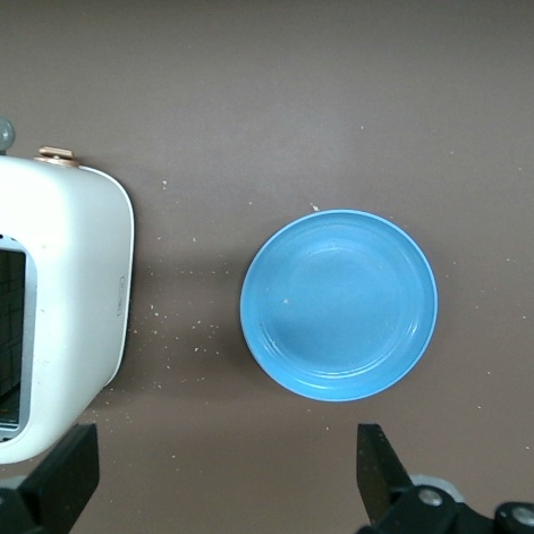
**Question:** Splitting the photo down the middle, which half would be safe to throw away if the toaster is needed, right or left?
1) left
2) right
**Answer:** 2

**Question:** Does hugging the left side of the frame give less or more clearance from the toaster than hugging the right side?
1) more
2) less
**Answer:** 2

